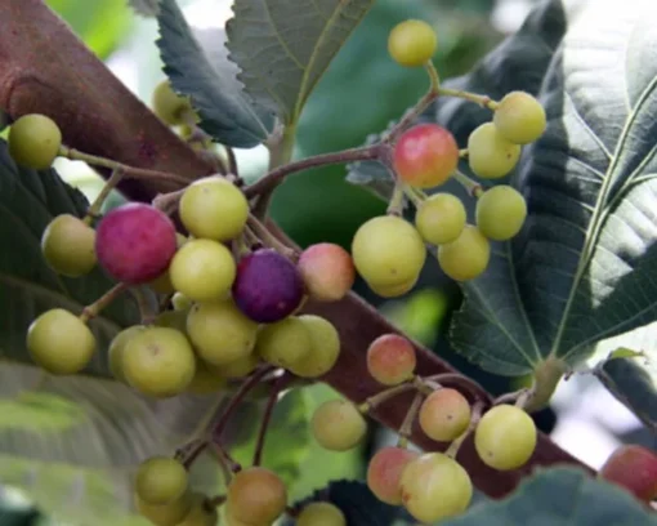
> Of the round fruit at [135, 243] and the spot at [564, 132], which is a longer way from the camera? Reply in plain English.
From the camera's viewpoint, the farther of the round fruit at [135, 243] and the spot at [564, 132] is the spot at [564, 132].
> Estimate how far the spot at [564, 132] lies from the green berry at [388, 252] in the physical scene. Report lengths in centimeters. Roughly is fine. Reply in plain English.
The Euclidean distance from the green berry at [388, 252] to the spot at [564, 132] measures 7 centimeters.
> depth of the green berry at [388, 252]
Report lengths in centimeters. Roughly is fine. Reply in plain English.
The camera sees the green berry at [388, 252] at a depth of 22 centimeters.
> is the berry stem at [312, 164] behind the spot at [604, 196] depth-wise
No.
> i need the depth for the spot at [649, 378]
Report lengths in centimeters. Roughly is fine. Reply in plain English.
The distance between the lens and the spot at [649, 378] is 27 centimeters.
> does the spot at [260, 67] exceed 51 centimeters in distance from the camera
No.
